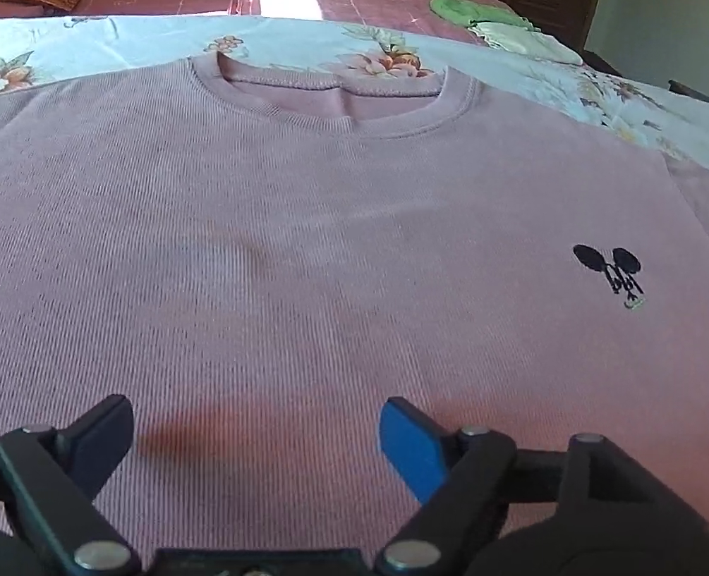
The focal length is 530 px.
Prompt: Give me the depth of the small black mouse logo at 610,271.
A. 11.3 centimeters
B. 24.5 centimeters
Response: B. 24.5 centimeters

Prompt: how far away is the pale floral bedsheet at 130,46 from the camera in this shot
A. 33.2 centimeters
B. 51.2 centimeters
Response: A. 33.2 centimeters

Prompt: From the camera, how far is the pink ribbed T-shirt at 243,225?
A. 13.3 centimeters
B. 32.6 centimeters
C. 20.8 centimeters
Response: C. 20.8 centimeters

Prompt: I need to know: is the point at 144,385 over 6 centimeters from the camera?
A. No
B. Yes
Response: B. Yes

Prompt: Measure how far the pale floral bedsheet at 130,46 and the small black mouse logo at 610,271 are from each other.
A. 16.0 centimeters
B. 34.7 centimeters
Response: B. 34.7 centimeters

